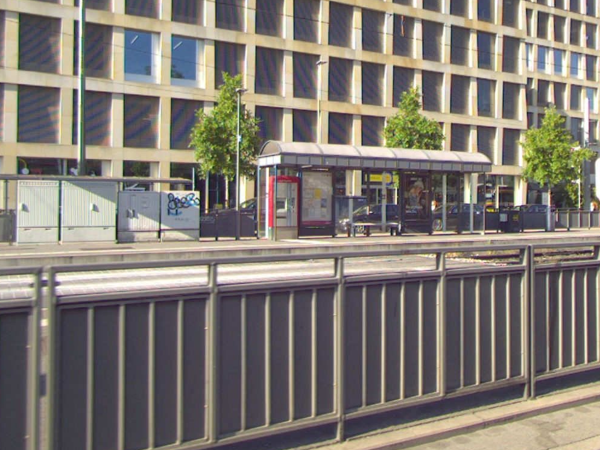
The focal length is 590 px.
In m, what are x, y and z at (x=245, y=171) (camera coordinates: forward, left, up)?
(31.35, 2.84, 2.71)

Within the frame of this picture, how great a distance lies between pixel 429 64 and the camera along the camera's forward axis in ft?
145

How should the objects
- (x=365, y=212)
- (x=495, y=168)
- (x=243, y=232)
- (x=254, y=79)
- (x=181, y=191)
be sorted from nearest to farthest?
(x=181, y=191), (x=243, y=232), (x=365, y=212), (x=254, y=79), (x=495, y=168)

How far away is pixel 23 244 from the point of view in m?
15.7

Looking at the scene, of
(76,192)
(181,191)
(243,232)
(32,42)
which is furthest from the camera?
(32,42)

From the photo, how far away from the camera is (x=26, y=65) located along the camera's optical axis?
1280 inches

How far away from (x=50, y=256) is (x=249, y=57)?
2764 cm

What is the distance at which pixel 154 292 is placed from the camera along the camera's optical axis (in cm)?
963

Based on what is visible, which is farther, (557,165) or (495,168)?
(495,168)

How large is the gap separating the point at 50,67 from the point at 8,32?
255cm

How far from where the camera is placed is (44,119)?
33.0 metres

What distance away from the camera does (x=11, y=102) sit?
32.1 metres

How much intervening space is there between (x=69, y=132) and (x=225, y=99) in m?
9.95

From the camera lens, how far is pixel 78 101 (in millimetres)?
28926

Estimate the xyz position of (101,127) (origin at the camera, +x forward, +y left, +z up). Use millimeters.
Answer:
(34335, 11330, 5358)

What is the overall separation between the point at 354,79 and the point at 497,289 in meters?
39.1

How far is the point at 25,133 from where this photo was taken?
3265cm

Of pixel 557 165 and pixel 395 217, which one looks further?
pixel 557 165

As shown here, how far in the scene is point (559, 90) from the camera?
219 feet

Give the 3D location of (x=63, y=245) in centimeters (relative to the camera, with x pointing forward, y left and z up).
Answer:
(1492, 575, -46)

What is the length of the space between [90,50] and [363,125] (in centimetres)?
1867

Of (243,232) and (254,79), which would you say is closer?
(243,232)

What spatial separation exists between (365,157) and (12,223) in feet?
34.1
